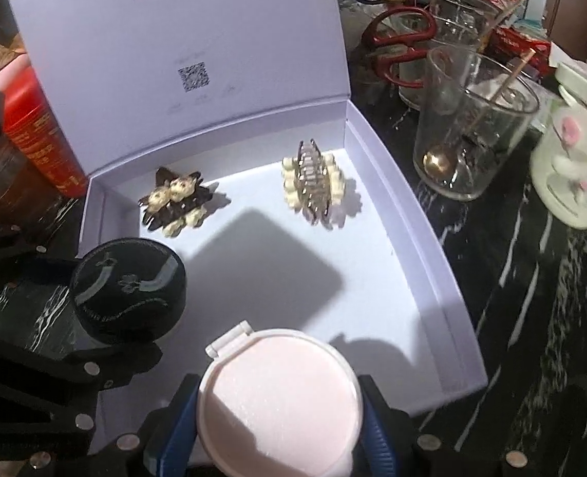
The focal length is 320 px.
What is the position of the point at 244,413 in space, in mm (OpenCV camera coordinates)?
(-17, 59, 95)

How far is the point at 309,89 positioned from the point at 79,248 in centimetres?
20.7

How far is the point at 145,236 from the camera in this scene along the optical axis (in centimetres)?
25.4

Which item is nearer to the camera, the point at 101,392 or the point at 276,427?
the point at 276,427

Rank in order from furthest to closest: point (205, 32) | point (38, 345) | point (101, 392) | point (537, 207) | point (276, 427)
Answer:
point (537, 207)
point (38, 345)
point (205, 32)
point (101, 392)
point (276, 427)

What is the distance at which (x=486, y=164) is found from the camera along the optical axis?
7.89 inches

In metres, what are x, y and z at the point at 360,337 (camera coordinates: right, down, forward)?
(0.045, 0.064, 0.197)

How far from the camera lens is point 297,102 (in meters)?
0.23

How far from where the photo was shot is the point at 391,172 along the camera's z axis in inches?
8.14

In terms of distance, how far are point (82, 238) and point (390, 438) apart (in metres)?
0.23

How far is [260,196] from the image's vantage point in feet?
0.86

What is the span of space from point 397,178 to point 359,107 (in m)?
0.15

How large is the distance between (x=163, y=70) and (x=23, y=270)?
16.1 centimetres

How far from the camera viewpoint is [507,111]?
6.03 inches

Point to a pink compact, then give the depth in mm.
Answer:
[278,407], 96 mm

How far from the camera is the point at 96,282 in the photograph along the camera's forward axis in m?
0.14

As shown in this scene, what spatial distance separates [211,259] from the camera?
236 mm

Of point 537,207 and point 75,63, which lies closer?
point 75,63

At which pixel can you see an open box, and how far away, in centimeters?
(429, 271), 17.9 centimeters
